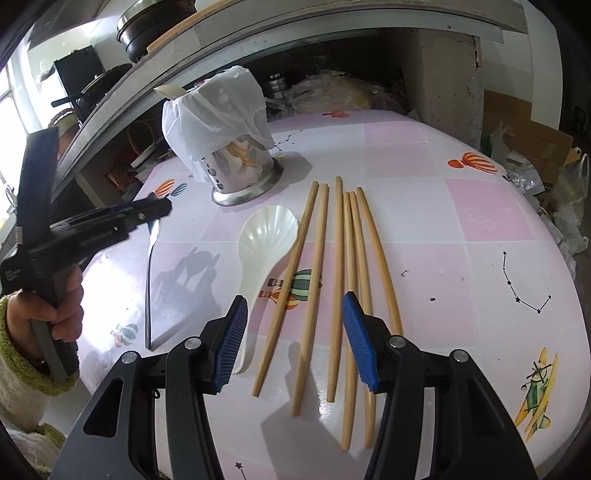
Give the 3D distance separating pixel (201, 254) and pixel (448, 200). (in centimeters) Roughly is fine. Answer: 29 cm.
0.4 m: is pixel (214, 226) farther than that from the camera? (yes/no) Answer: No.
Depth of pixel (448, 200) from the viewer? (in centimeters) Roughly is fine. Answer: 20 cm.
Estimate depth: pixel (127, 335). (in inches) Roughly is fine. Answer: 8 in.
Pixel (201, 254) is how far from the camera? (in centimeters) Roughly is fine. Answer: 26 cm.
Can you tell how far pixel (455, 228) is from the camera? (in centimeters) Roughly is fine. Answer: 18 cm.
